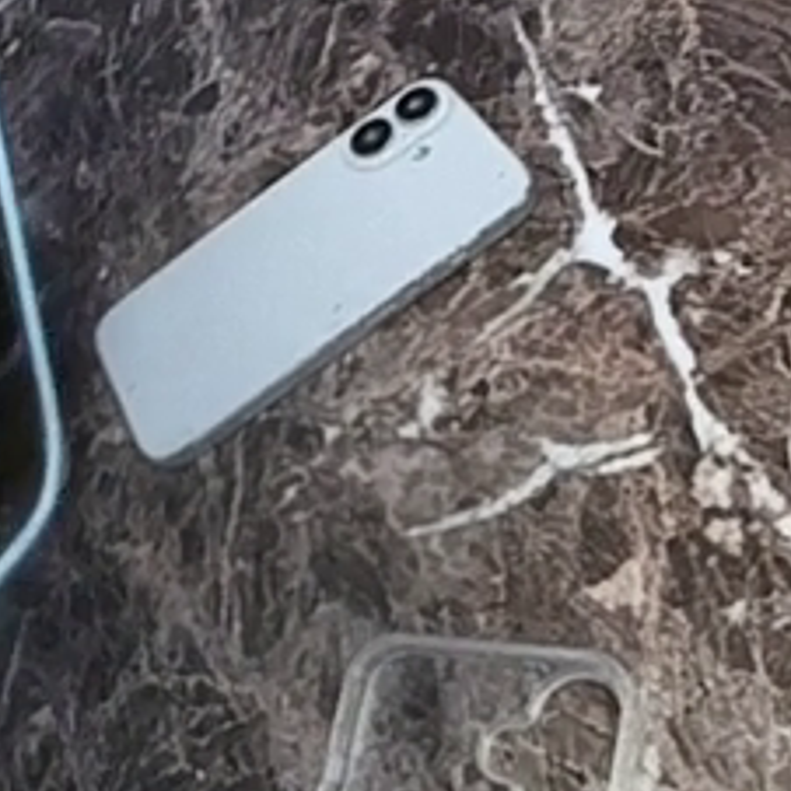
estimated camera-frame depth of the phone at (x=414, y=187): 36.3 centimeters
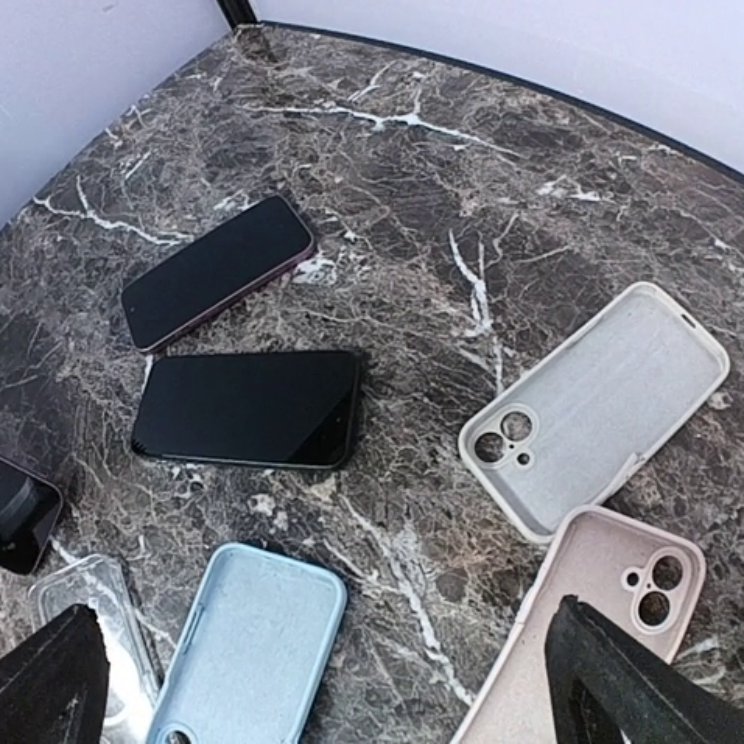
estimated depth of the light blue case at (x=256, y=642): 24.6 centimeters
